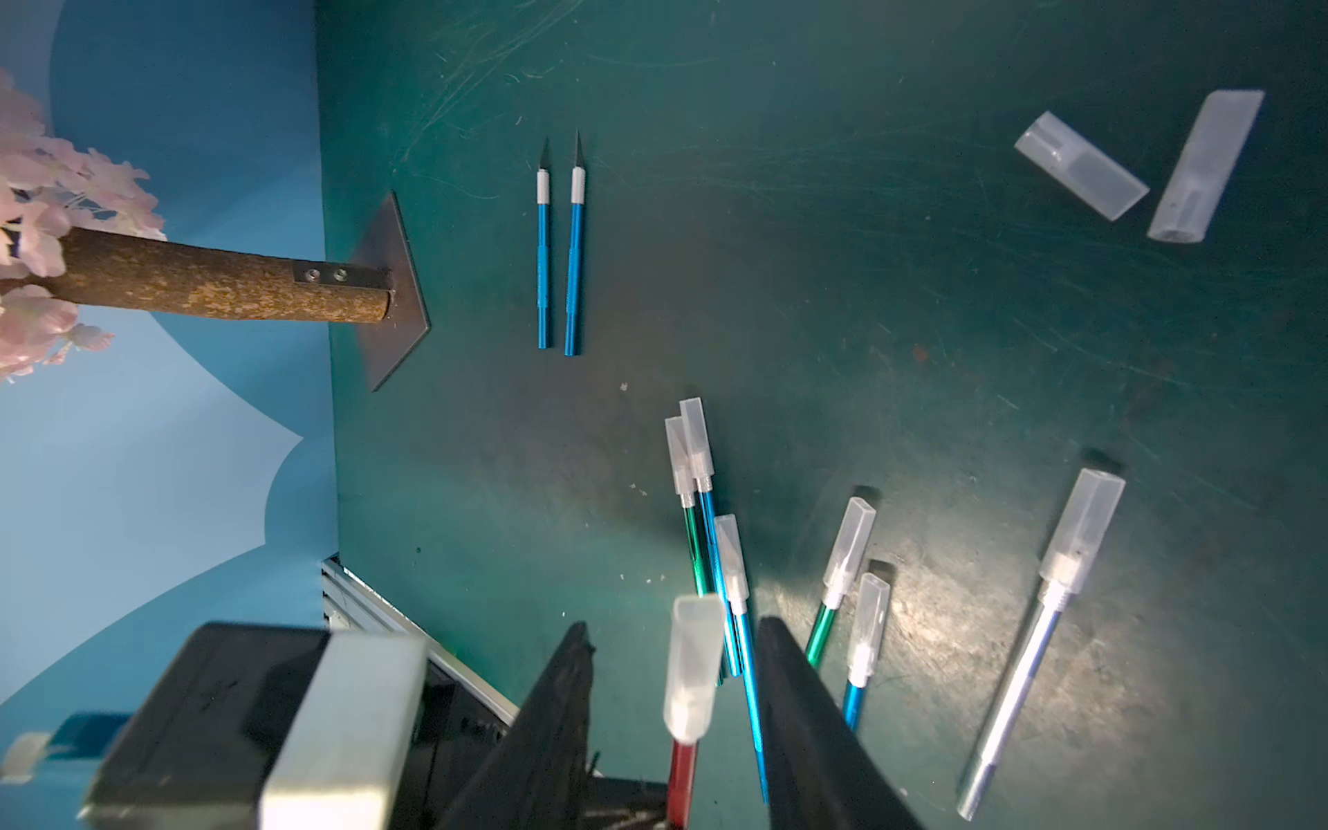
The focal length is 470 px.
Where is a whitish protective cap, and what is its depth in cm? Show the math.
Pixel: (1076, 540)
Endpoints: (1058, 582), (1105, 472)
Apparent size = √((1105 − 1058)² + (582 − 472)²) = 120 px
Actual size ≈ 3.9 cm
Depth = focal length × actual size / apparent size = 470 × 3.9 / 120 = 15.3 cm
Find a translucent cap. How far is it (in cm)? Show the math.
Pixel: (855, 528)
Endpoints: (829, 607), (864, 500)
Apparent size = √((864 − 829)² + (607 − 500)²) = 113 px
Actual size ≈ 5.0 cm
Depth = focal length × actual size / apparent size = 470 × 5.0 / 113 = 20.8 cm
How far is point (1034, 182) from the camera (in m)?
0.17
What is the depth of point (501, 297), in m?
0.36
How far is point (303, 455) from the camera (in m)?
0.60
